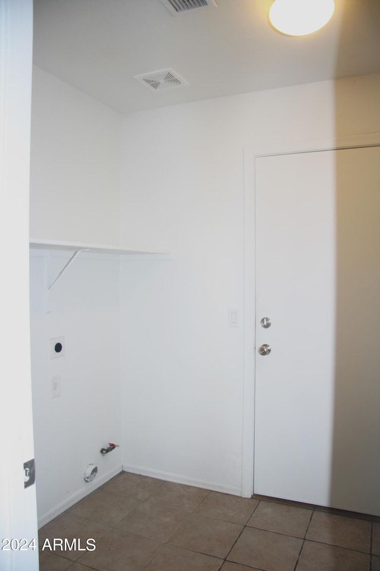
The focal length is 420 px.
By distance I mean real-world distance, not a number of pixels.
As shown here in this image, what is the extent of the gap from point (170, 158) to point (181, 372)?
147 cm

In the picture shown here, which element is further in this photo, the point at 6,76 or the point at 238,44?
the point at 238,44

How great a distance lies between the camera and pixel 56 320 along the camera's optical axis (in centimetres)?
245

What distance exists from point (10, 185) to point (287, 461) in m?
2.39

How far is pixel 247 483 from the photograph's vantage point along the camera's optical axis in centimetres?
266

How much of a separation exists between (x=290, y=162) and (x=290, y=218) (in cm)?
34

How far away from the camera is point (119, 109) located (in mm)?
2900

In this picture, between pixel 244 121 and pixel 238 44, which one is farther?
pixel 244 121

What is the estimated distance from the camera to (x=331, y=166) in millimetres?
2465

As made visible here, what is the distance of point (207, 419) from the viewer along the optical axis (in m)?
2.79

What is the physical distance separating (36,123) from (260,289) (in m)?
1.62

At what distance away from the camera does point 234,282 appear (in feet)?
8.86

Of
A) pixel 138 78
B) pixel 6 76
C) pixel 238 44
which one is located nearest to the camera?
pixel 6 76

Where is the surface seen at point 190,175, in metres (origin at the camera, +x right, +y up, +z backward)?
(0.00, 0.74, -2.82)

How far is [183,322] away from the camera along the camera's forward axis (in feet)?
9.36

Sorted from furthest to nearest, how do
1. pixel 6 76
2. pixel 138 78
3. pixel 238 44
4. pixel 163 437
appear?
1. pixel 163 437
2. pixel 138 78
3. pixel 238 44
4. pixel 6 76

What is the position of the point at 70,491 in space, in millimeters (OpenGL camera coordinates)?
(-734, -1268, -2570)

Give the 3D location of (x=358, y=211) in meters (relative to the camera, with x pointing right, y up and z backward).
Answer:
(0.98, 0.43, -2.41)

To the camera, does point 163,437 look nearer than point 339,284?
No

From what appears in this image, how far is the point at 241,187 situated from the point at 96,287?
1163 mm

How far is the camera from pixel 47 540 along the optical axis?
7.23 ft

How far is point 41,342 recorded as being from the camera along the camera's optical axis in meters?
2.35

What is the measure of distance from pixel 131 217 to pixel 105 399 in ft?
4.26
